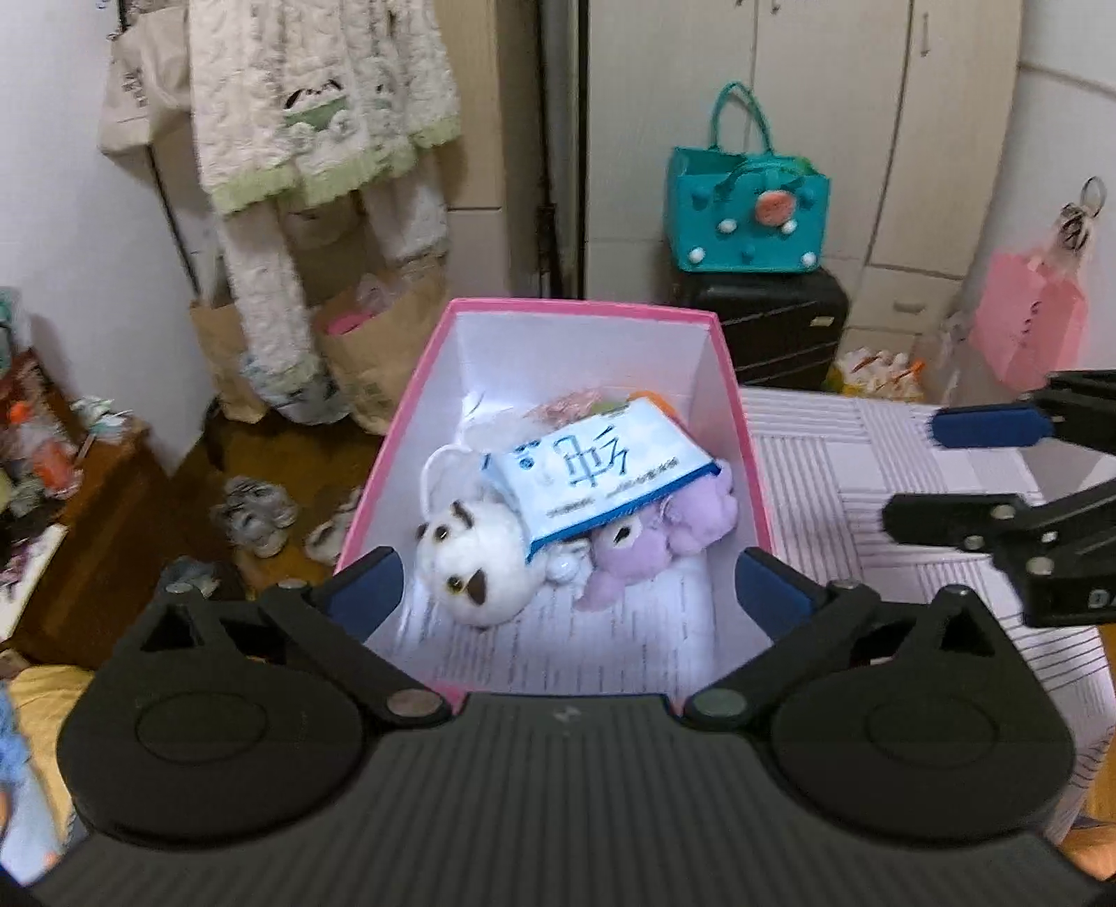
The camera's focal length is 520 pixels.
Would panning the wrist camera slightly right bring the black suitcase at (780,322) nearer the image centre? Yes.
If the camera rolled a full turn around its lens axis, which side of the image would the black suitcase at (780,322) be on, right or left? Right.
